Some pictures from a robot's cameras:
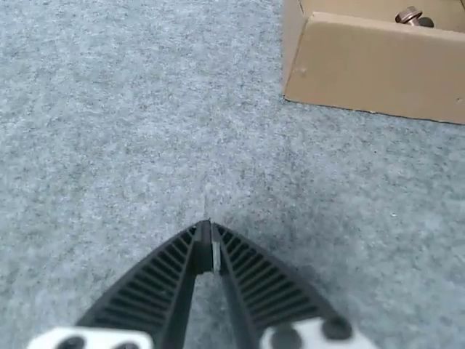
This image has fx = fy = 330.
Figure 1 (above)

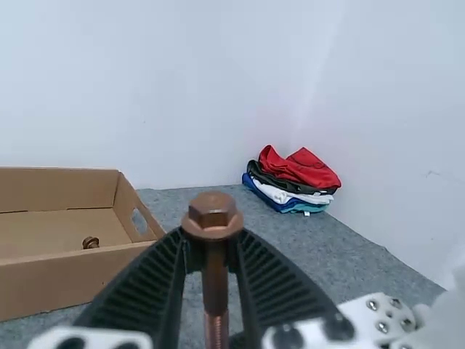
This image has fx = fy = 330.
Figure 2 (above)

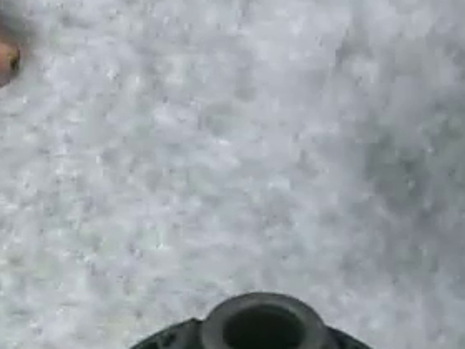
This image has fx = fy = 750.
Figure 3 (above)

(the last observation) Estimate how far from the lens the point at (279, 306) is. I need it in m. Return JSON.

{"answer_m": 0.125}

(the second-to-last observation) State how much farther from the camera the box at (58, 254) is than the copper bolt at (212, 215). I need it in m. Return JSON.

{"answer_m": 0.191}

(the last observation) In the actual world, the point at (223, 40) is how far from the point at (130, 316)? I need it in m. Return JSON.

{"answer_m": 0.078}

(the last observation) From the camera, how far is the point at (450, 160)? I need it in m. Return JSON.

{"answer_m": 0.188}

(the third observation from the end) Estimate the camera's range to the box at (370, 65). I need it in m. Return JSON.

{"answer_m": 0.213}

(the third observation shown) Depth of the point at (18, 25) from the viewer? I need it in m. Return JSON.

{"answer_m": 0.219}

